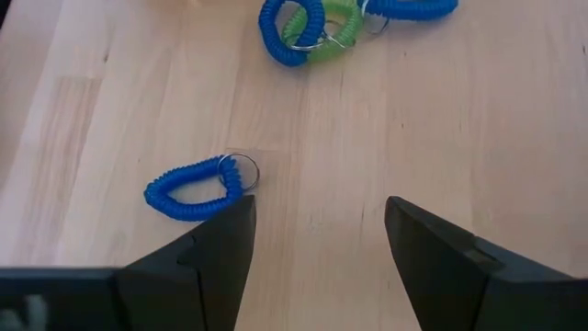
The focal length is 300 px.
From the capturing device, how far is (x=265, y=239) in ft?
0.545

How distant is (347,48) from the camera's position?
0.613ft

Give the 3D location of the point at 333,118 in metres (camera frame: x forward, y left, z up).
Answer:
(0.179, -0.024, 0.028)

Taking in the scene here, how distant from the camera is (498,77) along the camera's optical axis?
0.579 feet

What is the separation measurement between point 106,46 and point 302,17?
0.452 ft

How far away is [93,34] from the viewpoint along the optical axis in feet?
0.688

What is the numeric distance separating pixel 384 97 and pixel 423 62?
3.4cm

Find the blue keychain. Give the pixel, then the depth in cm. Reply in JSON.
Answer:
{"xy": [195, 188], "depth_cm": 17.4}

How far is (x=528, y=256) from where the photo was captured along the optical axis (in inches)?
6.02

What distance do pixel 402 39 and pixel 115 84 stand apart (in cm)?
19.0

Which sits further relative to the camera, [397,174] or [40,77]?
[40,77]

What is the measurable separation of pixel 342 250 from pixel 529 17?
184mm

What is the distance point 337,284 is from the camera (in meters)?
0.158

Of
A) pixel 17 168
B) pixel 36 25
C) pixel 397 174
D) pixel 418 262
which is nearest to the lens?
pixel 418 262

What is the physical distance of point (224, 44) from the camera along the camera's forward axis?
7.79 inches

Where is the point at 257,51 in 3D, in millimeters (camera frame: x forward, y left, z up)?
(195, 23, 74)

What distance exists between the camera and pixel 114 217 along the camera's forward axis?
0.578 feet
